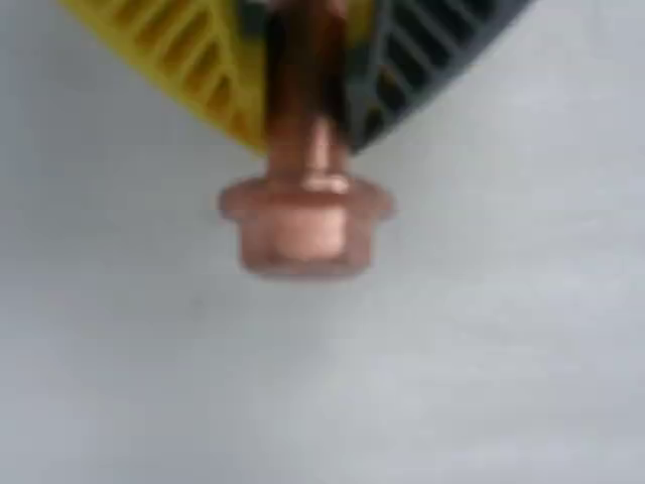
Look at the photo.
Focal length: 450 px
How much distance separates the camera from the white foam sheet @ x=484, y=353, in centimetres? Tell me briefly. The camera is separated from the white foam sheet @ x=484, y=353 by 15.4 cm.
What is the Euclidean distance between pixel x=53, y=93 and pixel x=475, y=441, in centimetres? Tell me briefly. Going straight from pixel x=53, y=93 to pixel x=475, y=441 covers 22.0 cm.
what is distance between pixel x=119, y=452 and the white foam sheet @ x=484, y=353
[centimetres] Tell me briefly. Going straight from pixel x=119, y=452 to the white foam sheet @ x=484, y=353 covers 13.5 cm.
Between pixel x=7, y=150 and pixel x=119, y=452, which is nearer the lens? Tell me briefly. Comparing pixel x=119, y=452 and pixel x=7, y=150, the smaller distance from the camera belongs to pixel x=119, y=452.
